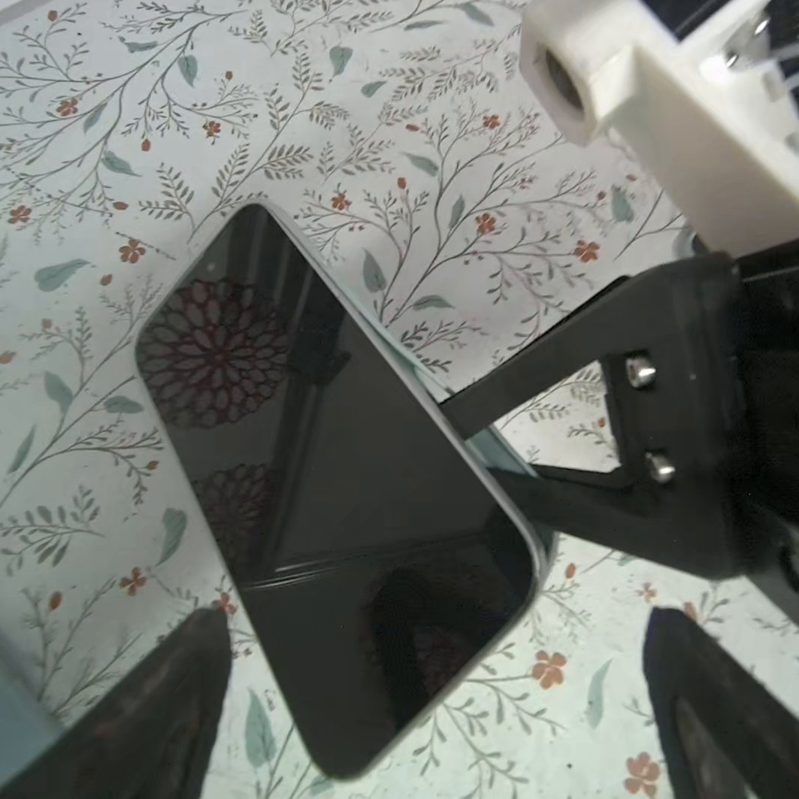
The side-to-side move that centers the gripper on the phone near [382, 636] is 11 mm to the left.
The phone near [382, 636] is at a depth of 112 mm.
